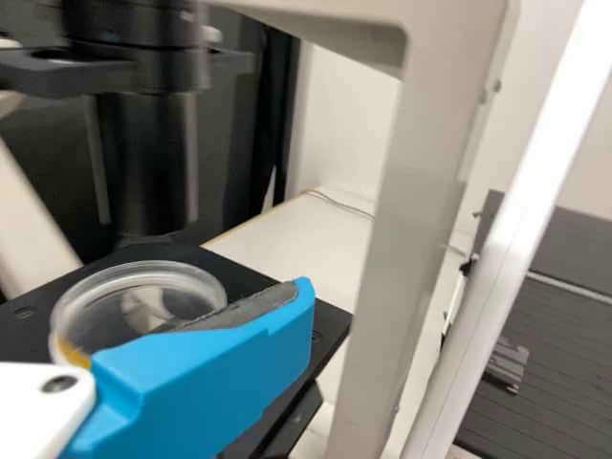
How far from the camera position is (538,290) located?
1.424 ft

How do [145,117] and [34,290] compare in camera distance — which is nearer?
[145,117]

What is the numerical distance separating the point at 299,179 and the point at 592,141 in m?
0.560

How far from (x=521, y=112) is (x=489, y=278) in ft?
2.092

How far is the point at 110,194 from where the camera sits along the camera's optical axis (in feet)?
0.672

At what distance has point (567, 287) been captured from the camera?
1.461 feet

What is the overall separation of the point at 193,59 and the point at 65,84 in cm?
5.4

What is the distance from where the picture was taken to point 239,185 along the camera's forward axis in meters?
1.008

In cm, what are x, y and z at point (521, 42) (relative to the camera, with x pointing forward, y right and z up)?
(71.3, 35.5, 30.5)

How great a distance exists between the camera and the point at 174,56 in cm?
17.9

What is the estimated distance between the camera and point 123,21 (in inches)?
6.56

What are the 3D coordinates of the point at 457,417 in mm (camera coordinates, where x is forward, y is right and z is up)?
(214, 75, -94)

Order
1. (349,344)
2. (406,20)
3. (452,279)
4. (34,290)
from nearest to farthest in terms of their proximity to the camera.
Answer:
(406,20) → (349,344) → (34,290) → (452,279)

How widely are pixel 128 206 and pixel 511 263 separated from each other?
18.0 cm

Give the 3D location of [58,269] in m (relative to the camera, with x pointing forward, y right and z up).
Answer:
(0.313, -0.178, -0.030)

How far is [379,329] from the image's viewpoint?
0.157 metres

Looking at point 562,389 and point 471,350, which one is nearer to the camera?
point 471,350

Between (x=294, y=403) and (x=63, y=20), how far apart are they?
208 mm

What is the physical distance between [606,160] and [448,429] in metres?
0.673

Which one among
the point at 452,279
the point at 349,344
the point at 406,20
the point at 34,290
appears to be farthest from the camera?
the point at 452,279

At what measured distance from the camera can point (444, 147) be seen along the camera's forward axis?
0.127 metres

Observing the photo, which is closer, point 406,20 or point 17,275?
point 406,20

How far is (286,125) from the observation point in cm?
92.3
